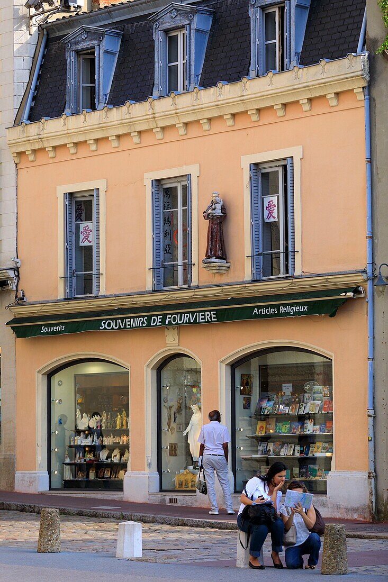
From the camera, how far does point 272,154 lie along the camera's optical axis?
68.9 feet

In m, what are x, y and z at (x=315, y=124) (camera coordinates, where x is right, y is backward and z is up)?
(2.16, -20.47, 2.96)

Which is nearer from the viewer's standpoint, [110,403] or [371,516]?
[371,516]

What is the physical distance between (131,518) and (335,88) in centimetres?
818

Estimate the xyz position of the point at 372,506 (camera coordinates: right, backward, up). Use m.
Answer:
(2.93, -18.94, -3.53)

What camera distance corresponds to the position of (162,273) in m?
22.6

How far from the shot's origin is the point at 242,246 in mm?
21328

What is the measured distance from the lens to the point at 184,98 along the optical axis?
22016 millimetres

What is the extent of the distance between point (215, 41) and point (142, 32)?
6.80 ft

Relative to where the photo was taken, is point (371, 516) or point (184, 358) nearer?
point (371, 516)

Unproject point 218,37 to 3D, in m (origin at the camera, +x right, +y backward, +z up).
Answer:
(0.48, -22.33, 4.91)

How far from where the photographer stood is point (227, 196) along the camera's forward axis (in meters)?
21.6

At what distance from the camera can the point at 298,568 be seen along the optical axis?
42.9 feet

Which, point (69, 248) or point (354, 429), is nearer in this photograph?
point (354, 429)

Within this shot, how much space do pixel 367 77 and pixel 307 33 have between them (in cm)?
187

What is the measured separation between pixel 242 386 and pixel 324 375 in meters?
1.92

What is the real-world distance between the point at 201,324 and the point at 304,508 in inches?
355

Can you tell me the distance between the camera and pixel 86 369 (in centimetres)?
2419

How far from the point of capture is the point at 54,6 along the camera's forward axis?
25562 millimetres

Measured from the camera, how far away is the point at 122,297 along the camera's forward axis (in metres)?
22.7

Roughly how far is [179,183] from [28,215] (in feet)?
12.9
